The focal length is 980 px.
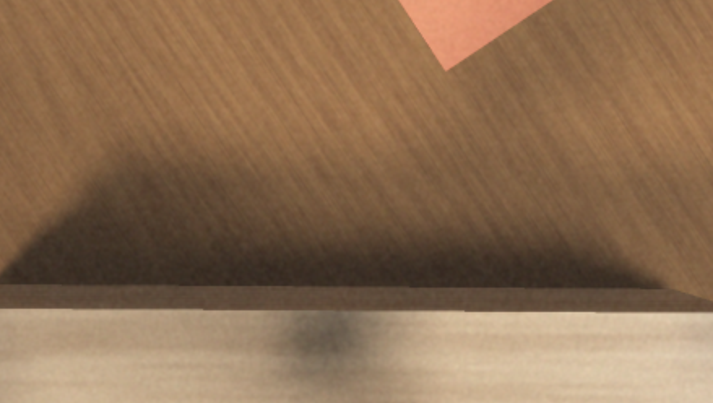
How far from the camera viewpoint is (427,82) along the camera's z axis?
21.0 cm

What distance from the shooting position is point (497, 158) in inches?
8.29

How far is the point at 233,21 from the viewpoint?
0.683 ft

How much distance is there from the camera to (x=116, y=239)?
20.8 cm

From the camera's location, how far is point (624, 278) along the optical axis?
0.212 metres

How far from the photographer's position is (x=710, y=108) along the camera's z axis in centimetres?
21.2
